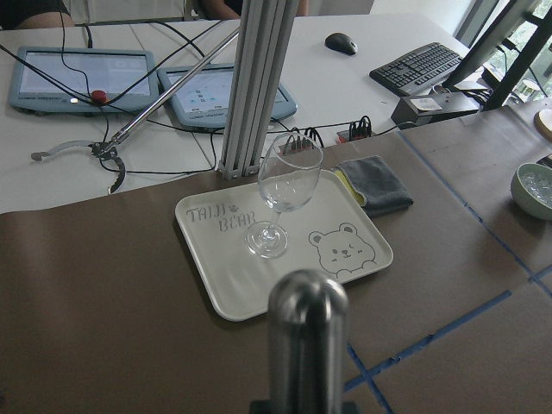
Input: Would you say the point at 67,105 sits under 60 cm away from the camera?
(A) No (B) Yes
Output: (A)
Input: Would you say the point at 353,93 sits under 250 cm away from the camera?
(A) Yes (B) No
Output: (A)
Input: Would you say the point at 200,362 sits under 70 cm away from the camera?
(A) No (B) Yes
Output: (B)
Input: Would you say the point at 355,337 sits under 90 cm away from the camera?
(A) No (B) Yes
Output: (B)
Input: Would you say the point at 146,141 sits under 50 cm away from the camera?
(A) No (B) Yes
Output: (A)
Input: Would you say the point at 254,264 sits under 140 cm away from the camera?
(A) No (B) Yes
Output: (B)
